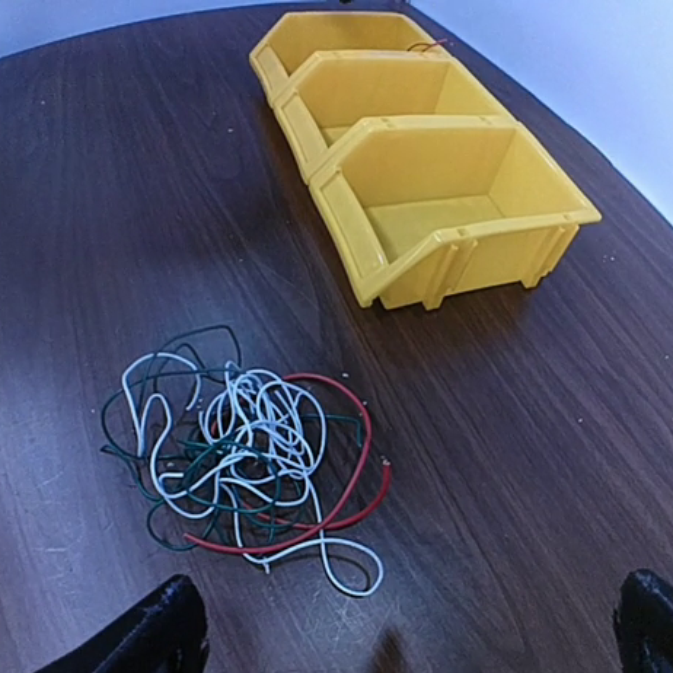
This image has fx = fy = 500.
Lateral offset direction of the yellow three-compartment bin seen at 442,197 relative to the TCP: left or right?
Right

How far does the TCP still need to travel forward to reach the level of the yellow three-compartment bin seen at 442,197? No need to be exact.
37 centimetres

